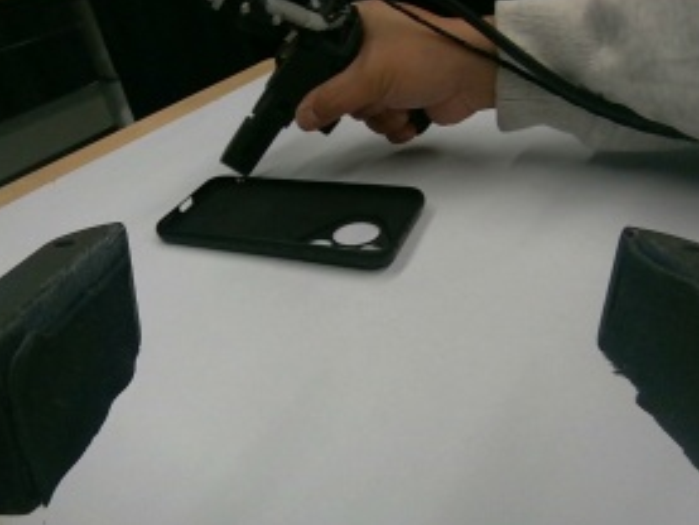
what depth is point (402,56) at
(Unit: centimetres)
Approximately 33.3 centimetres.
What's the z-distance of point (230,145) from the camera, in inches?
The depth is 15.6 inches.
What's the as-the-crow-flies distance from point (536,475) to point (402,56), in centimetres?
Close to 24.5 centimetres.
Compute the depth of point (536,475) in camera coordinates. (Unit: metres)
It's about 0.198 metres away.
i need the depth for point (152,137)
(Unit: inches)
Maybe 20.6 inches.
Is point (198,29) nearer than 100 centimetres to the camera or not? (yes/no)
No
